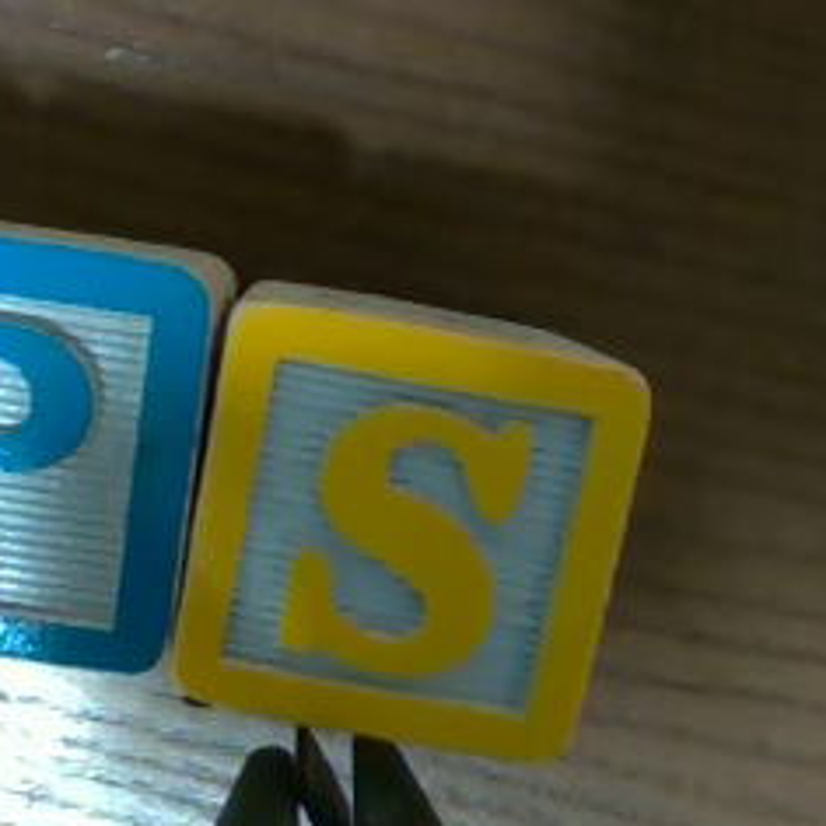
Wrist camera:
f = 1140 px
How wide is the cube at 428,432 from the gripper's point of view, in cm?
2.9 centimetres
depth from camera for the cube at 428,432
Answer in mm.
78 millimetres from the camera.
